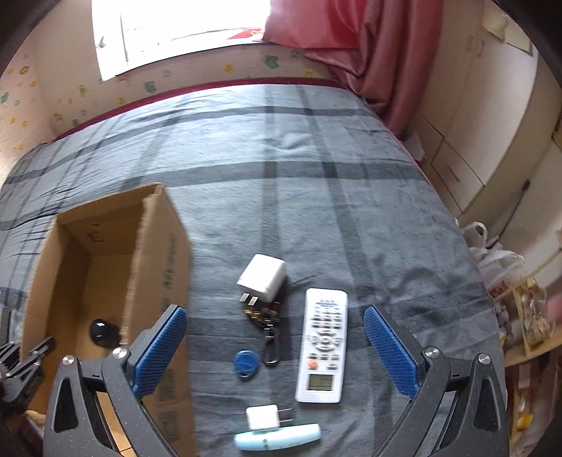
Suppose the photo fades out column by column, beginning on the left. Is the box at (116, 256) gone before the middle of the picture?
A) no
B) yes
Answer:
B
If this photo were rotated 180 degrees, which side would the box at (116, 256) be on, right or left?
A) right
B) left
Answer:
A
